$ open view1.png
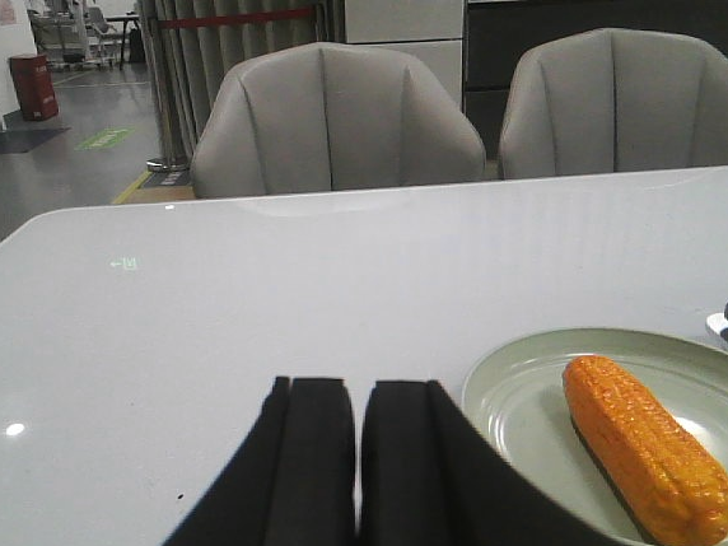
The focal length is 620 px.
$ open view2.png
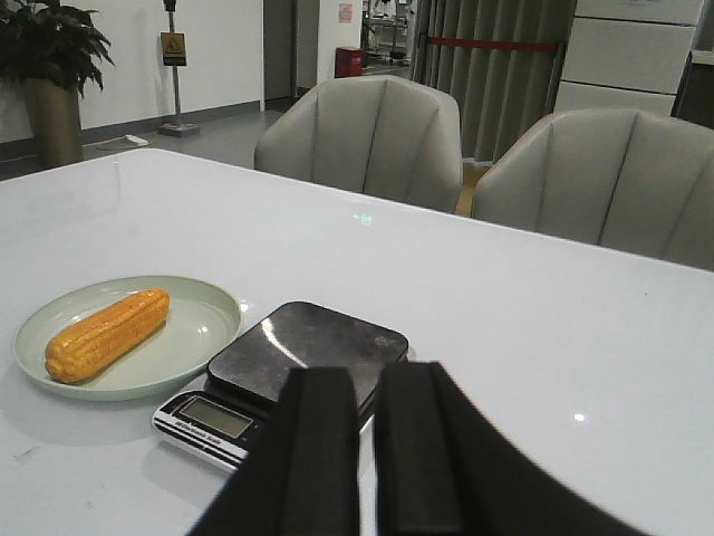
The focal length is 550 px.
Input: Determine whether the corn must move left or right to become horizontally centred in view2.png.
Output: right
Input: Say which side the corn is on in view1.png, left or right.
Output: right
